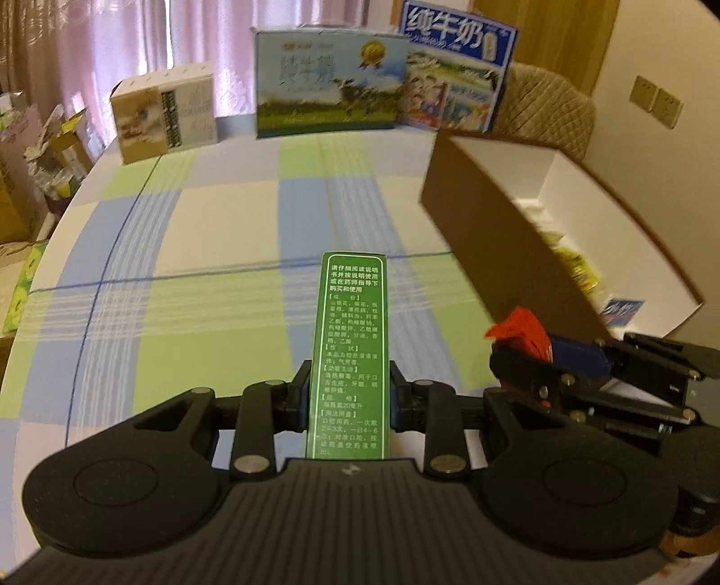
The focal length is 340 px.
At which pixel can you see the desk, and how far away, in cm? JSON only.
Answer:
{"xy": [180, 252], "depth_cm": 34.4}

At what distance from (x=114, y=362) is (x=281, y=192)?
0.296 m

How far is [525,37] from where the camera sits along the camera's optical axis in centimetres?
55.4

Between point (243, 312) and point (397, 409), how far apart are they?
230mm

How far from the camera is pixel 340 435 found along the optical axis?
0.108m

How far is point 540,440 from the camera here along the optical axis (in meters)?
0.062

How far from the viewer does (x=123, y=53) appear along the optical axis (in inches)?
35.27

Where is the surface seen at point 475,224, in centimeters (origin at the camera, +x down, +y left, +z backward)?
(-6.5, -12.9, -33.4)

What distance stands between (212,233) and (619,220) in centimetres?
53.2

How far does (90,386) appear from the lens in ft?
0.740

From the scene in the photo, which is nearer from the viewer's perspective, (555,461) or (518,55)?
(555,461)

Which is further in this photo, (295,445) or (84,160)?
(84,160)

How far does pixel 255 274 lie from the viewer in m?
0.335

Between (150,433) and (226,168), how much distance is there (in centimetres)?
47.3

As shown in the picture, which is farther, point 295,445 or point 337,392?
point 295,445

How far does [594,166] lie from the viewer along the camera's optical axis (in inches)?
30.40

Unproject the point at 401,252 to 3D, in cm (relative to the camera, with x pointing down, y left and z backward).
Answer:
(-3.9, -5.6, -38.2)

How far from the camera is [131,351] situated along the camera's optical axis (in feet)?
0.845
